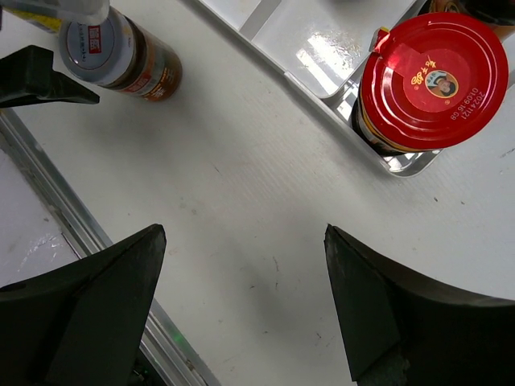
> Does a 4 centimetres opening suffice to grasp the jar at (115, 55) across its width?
no
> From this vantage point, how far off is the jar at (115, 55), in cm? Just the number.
23.9
